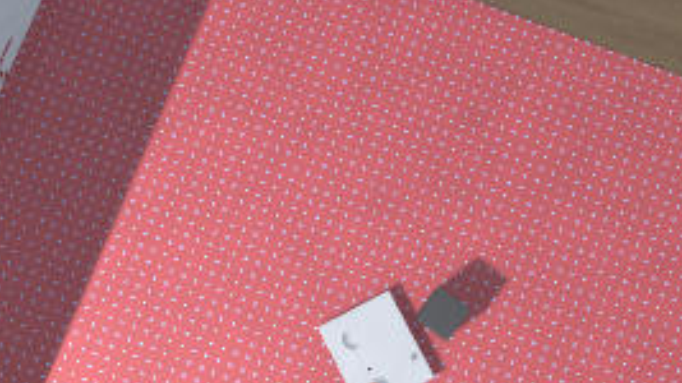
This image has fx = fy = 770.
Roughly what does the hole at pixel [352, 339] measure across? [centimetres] 2.5
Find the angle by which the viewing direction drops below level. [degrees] 79
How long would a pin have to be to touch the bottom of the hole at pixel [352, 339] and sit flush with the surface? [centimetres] 0.6
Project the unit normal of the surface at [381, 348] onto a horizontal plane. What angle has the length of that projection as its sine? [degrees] 0
